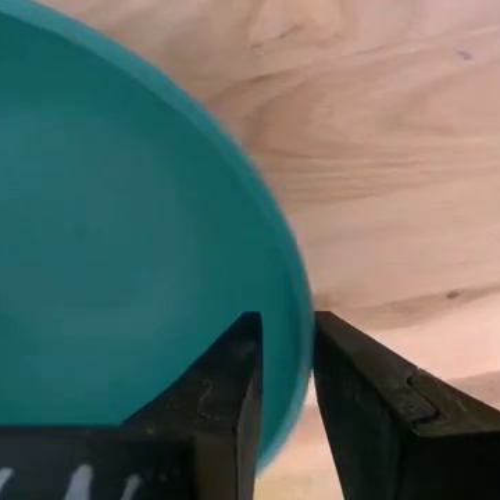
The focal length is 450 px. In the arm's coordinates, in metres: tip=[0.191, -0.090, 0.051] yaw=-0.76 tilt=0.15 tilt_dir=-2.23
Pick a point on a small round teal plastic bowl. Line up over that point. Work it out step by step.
Small round teal plastic bowl: pixel (6, 238)
Where the gripper would land: (279, 283)
Gap right in the picture ~ -0.093 m
Gap up in the picture ~ -0.002 m
Picture right, in the arm's axes = (cos(yaw), sin(yaw)) = (cos(-0.76), sin(-0.76)) = (0.725, -0.689)
Picture up, in the arm's axes = (-sin(yaw), cos(yaw)) = (0.689, 0.725)
Move = gap right * picture right + gap up * picture up = -0.093 * (0.725, -0.689) + (-0.002) * (0.689, 0.725) = (-0.069, 0.063) m
Target = tip + move = (0.191, -0.090) + (-0.069, 0.063) = (0.122, -0.027) m
Length of the move = sqrt((-0.069)**2 + 0.063**2) = 0.093 m
Lined up before moving (within 0.02 m)? 0.093 >= 0.02, so no
